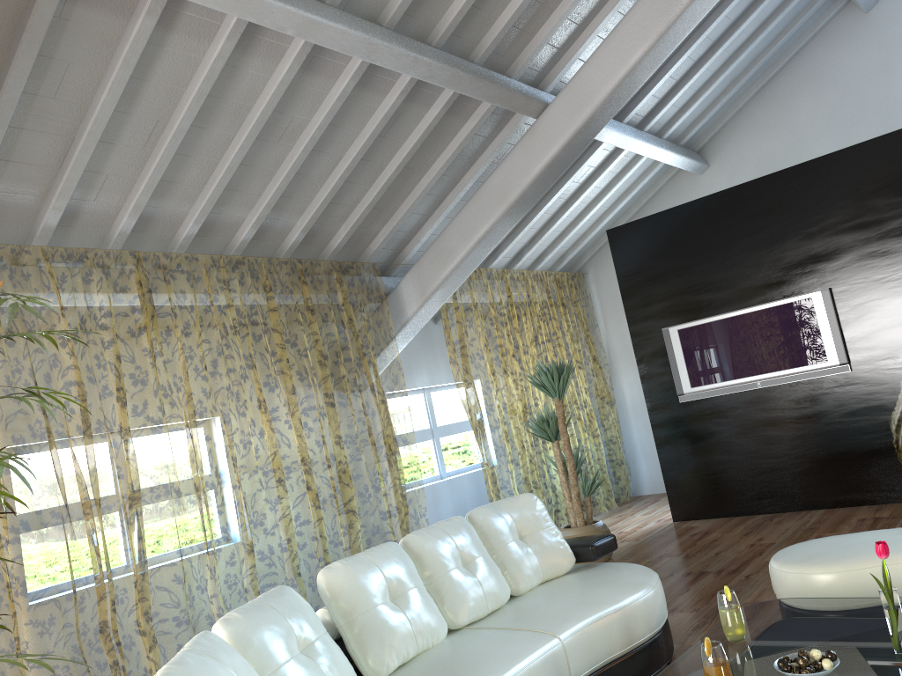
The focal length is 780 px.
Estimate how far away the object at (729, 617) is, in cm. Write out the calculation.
Edges: (724, 586), (737, 642)
Real size ≈ 19.4 cm
Size in the image = sqrt((737 - 724)^2 + (642 - 586)^2) = 57 px
Depth = focal length * real size / size in the image = 780 * 19.4 / 57 = 265.5 cm
